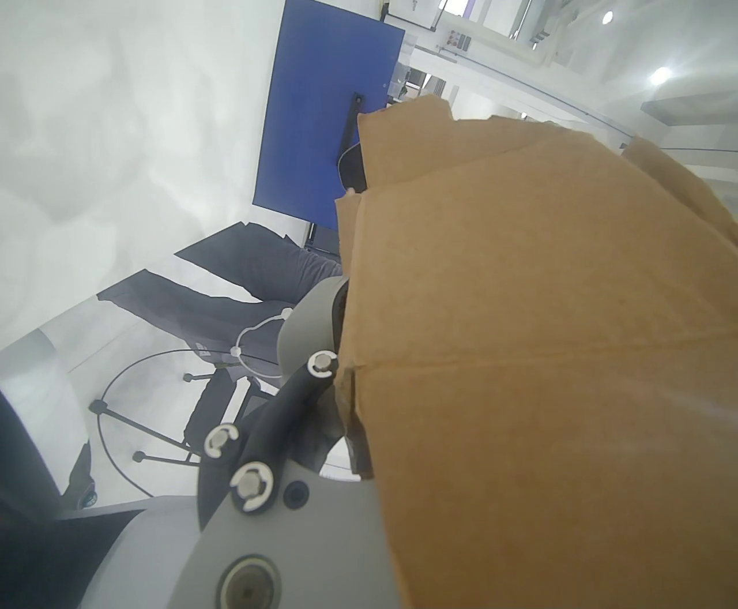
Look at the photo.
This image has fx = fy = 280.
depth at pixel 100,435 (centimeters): 114
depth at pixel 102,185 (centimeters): 21
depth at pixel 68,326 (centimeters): 88
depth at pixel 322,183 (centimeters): 61
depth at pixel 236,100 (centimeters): 36
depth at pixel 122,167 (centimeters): 22
